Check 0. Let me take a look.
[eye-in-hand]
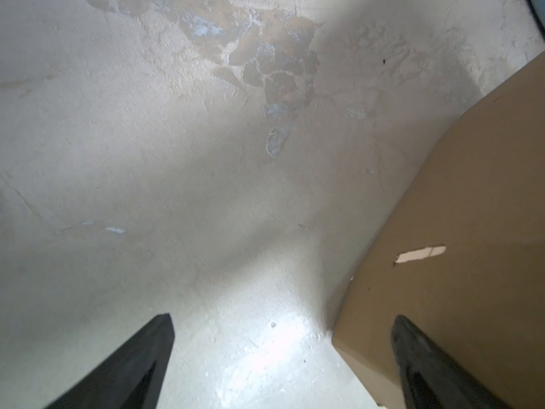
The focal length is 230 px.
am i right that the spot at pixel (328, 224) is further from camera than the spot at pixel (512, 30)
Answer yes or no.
no
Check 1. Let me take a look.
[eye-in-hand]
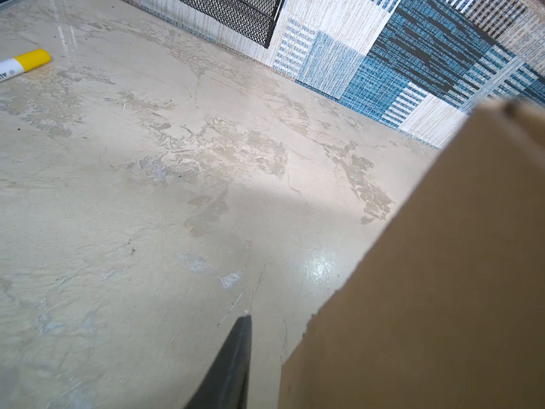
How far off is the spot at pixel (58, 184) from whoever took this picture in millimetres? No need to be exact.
233 mm
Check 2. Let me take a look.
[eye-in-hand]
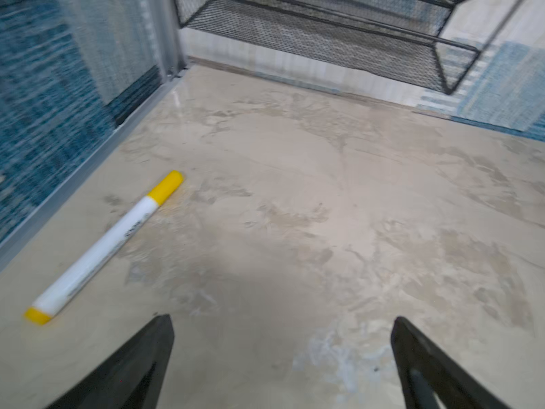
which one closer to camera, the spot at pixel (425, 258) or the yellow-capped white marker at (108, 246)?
the yellow-capped white marker at (108, 246)
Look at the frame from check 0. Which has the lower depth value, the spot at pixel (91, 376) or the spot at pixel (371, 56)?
the spot at pixel (91, 376)
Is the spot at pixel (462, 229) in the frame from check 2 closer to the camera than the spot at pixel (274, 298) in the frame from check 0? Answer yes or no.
no
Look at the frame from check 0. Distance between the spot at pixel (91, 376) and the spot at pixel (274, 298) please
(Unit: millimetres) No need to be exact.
108 mm
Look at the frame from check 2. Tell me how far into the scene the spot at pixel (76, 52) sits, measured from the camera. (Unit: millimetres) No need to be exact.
262 mm
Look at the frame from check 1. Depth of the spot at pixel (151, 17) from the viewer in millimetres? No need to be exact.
446 mm
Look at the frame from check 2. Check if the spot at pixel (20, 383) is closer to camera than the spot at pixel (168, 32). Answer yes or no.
yes
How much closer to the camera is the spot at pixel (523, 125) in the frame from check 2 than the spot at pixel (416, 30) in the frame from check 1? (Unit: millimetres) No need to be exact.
103 mm
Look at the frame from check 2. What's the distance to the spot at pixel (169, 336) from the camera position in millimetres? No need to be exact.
96 mm
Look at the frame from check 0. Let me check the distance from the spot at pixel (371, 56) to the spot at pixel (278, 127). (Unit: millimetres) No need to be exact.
118 mm
